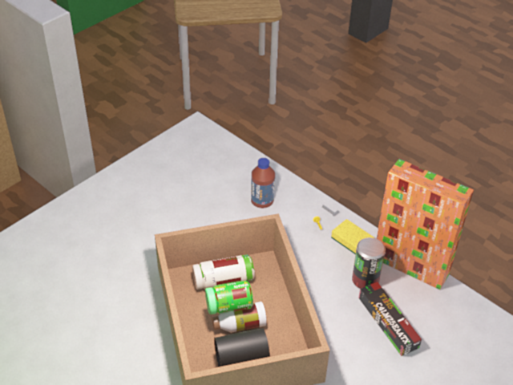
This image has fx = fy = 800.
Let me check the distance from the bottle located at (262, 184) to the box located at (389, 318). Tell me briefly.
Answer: Around 0.48 m, point to point.
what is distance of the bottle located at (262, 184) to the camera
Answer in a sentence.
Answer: Its depth is about 2.04 m.
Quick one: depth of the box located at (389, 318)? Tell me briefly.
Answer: 1.81 m.
